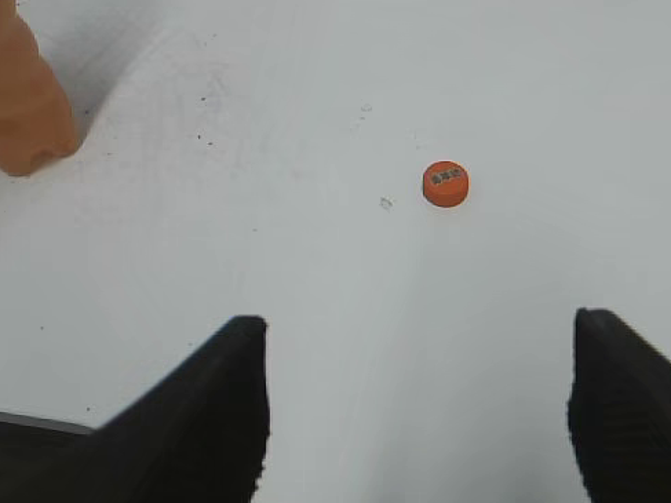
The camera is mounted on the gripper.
How should I move, left or right, to get my gripper in line with the bottle at [31, 121]?
A. right
B. left

B

How far is the bottle at [31, 121] beyond where the jaws currently end, along the gripper axis?
A. 123.0 cm
B. 13.5 cm
C. 28.3 cm
D. 59.0 cm

C

